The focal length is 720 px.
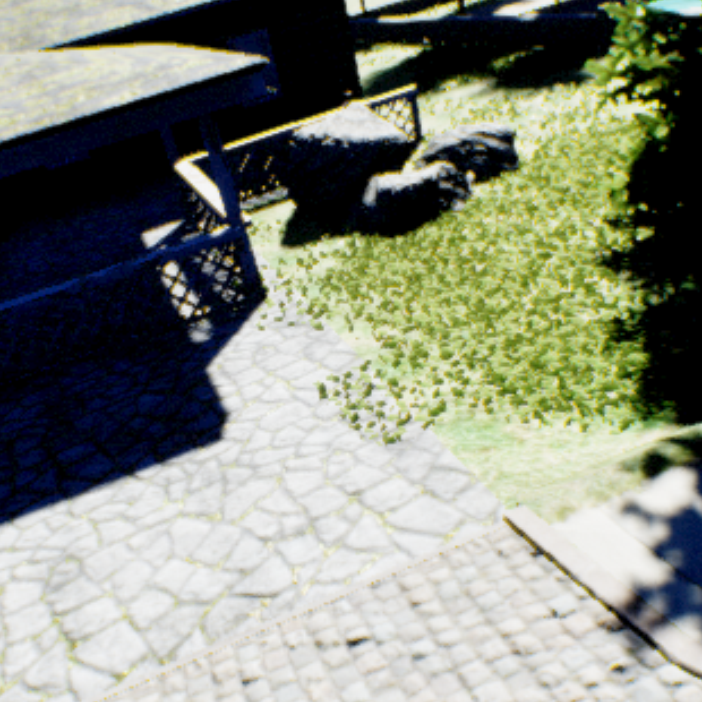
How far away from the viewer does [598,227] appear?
9505mm

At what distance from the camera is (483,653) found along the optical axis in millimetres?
4407

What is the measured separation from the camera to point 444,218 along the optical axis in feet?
36.2

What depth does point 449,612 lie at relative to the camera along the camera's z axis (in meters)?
4.74

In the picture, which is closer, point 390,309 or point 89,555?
point 89,555

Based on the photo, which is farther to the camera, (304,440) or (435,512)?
(304,440)

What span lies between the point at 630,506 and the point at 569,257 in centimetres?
440

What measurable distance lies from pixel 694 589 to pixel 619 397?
220cm

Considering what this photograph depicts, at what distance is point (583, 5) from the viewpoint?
94.9 feet

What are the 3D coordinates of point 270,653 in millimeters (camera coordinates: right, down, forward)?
(-544, 2014, 4708)

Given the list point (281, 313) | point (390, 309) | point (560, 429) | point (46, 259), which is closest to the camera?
point (560, 429)

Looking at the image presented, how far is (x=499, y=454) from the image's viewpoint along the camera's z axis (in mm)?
6091

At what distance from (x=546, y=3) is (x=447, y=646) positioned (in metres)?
29.7

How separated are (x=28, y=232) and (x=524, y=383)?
43.7ft

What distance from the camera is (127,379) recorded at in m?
8.65

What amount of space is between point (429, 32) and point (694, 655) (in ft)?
86.2

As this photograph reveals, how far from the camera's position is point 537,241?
9544mm

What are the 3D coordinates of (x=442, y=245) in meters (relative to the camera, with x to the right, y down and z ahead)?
(1.21, -1.42, 10.11)

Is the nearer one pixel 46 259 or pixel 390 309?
pixel 390 309

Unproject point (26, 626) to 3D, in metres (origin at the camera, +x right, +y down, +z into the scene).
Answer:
(-2.52, 2.14, 5.34)

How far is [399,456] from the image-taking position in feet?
20.7

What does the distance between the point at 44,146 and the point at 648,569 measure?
22.8ft

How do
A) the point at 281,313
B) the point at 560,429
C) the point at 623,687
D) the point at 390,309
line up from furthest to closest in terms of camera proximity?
the point at 281,313
the point at 390,309
the point at 560,429
the point at 623,687
